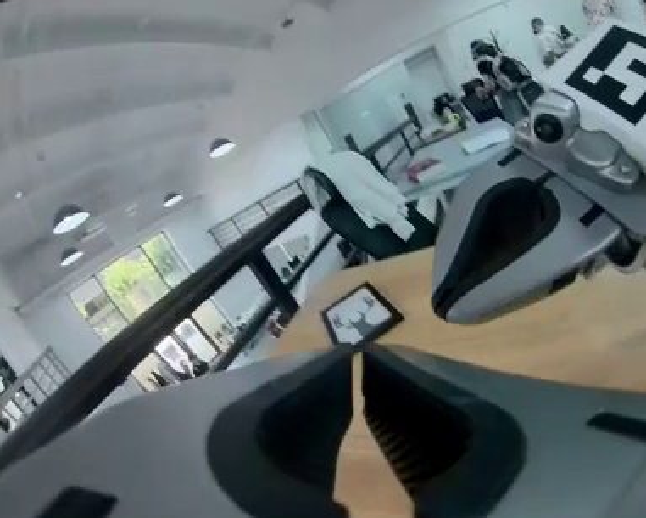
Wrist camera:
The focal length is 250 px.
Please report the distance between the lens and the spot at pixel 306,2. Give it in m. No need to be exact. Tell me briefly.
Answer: I'd estimate 2.8m.
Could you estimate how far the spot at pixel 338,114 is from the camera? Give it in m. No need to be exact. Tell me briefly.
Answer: Approximately 4.6m.
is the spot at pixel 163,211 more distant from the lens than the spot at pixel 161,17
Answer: yes
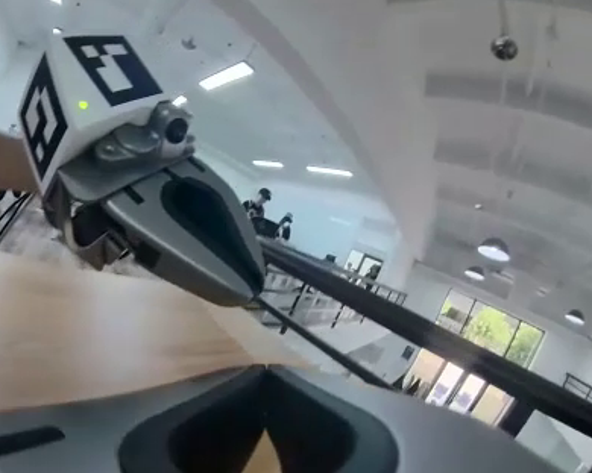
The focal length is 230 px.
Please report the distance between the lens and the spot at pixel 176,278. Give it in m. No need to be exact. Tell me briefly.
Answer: I'd estimate 0.1m.
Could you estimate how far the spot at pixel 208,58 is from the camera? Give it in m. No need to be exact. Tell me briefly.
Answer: Approximately 3.4m.
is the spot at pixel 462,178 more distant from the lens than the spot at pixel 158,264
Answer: yes
